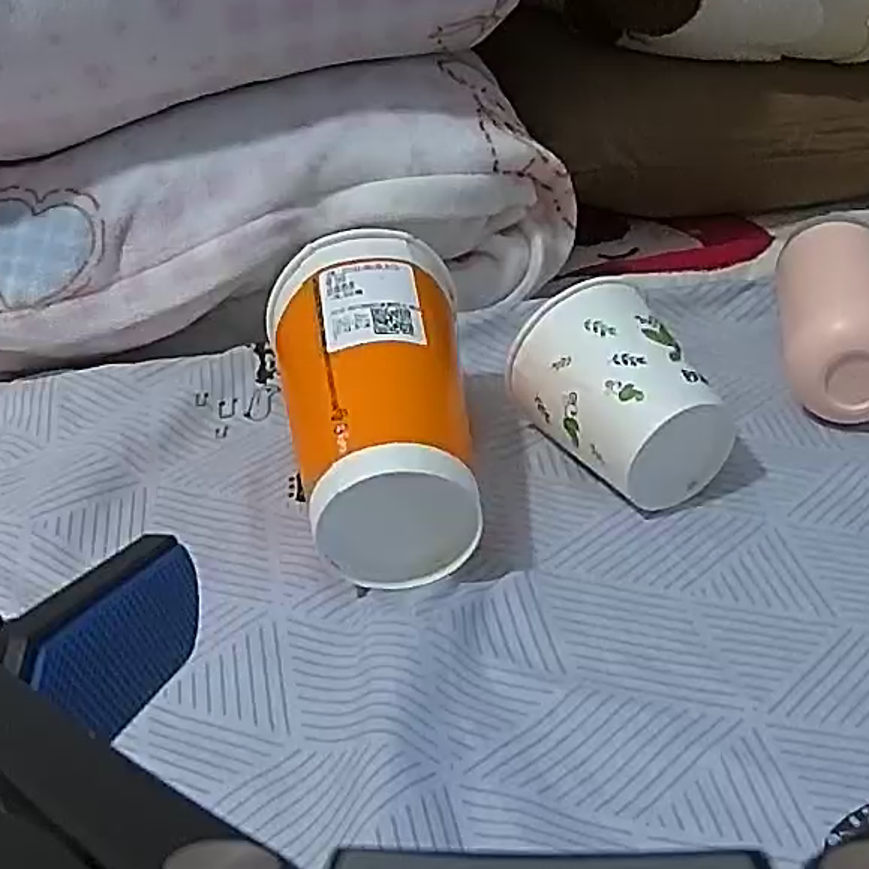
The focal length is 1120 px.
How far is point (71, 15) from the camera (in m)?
0.453
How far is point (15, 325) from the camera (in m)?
0.490
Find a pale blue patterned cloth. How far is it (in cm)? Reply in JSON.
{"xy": [680, 680], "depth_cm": 35.9}
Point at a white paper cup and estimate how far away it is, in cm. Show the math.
Position in the image: (621, 396)
Opposite edges: (543, 301), (693, 498)
Apparent size = sqrt((693 - 543)**2 + (498 - 301)**2) = 248 px
Actual size ~ 10.2 cm
Depth = focal length * actual size / apparent size = 1120 * 10.2 / 248 = 46.1 cm
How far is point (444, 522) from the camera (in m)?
0.384
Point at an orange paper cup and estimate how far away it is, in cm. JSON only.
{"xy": [381, 403], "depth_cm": 39.1}
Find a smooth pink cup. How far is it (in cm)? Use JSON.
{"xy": [845, 328], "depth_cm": 48.1}
